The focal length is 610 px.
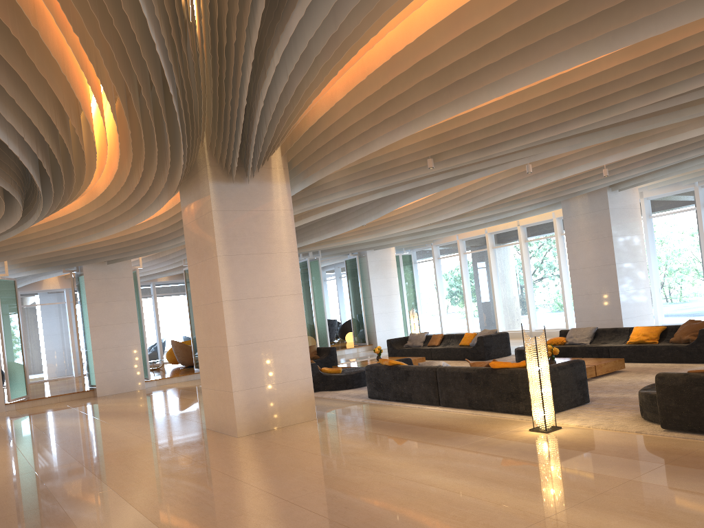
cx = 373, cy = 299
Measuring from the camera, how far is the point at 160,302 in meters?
24.8

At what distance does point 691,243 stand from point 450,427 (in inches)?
414

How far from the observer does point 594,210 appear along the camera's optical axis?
13956mm

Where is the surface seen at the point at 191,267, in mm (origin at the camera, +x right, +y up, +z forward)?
(-2752, 476, 9235)

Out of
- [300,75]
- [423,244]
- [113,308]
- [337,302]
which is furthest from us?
[337,302]

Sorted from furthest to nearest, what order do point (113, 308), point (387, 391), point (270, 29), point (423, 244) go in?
1. point (423, 244)
2. point (113, 308)
3. point (387, 391)
4. point (270, 29)

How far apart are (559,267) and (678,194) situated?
3.86m

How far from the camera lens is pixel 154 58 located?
5300 millimetres

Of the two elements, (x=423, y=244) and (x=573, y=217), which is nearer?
(x=573, y=217)

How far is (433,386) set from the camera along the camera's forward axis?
8.87 m

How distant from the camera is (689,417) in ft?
19.0

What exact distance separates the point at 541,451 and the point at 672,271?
11342 millimetres

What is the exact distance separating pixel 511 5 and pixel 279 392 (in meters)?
5.81

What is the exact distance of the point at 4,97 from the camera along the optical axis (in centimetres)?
537

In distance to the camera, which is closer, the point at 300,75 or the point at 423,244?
the point at 300,75

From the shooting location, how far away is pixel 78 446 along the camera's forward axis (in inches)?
358

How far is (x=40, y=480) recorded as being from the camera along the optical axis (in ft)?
23.4

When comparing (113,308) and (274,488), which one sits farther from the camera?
(113,308)

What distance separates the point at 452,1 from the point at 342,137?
295cm

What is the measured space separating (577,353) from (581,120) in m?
5.59

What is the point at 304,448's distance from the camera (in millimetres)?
7188

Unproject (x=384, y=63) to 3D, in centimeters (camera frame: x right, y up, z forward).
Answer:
(12, 242, 626)

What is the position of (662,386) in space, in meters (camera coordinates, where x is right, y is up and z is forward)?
(2.84, -0.85, 5.99)
